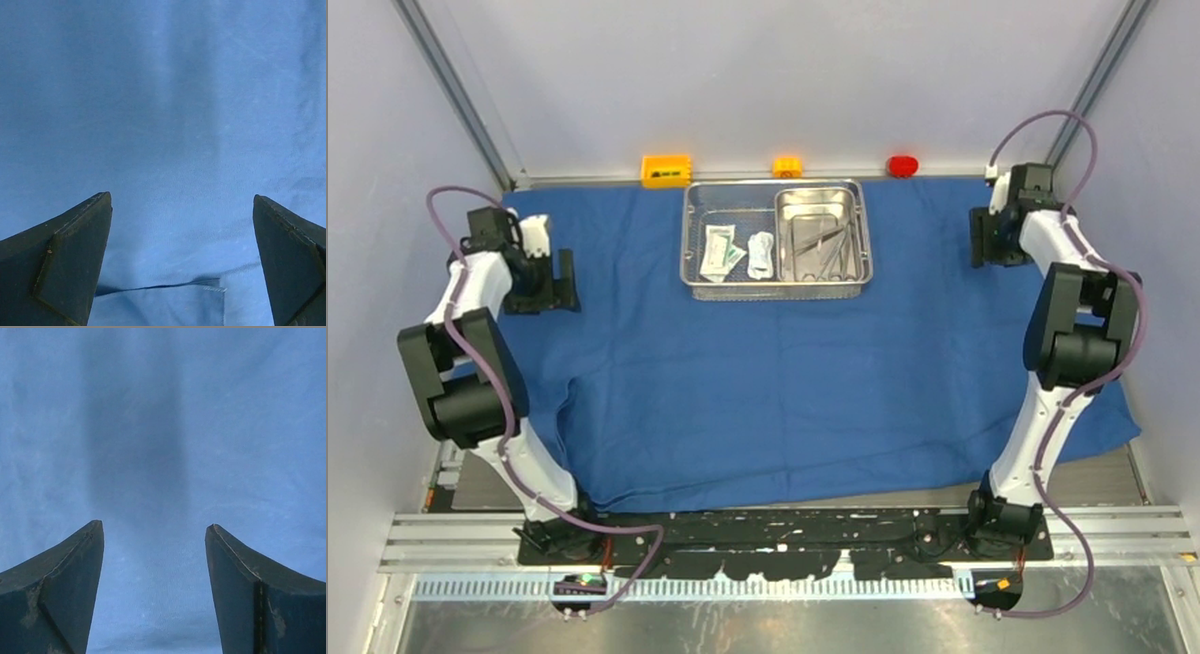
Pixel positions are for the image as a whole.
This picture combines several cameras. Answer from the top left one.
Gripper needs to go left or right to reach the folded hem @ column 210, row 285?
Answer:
right
